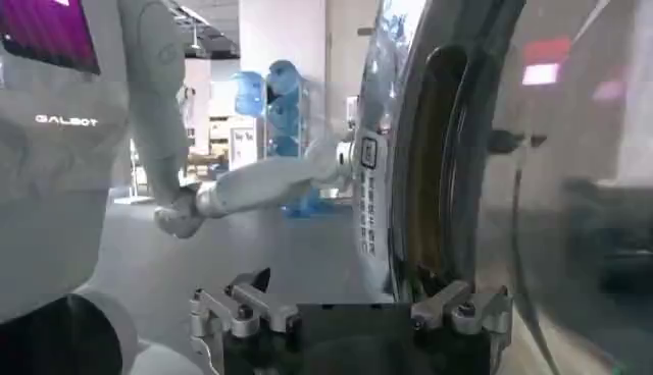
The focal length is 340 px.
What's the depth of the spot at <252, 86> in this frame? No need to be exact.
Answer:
Looks like 5.4 m.
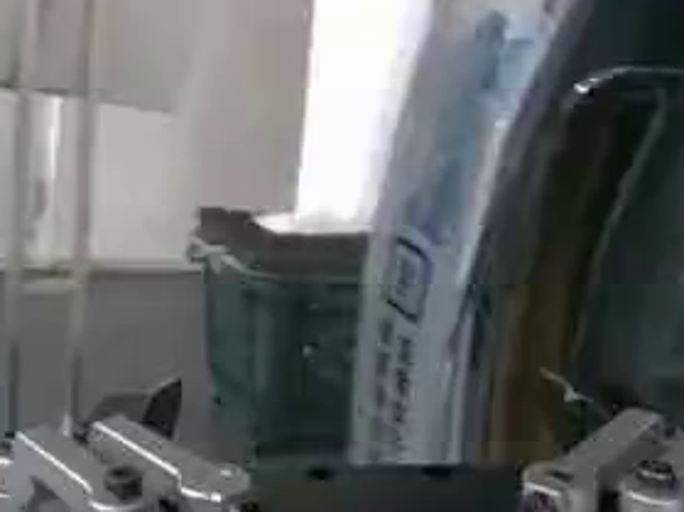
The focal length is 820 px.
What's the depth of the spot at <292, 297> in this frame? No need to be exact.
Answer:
Looks like 1.5 m.
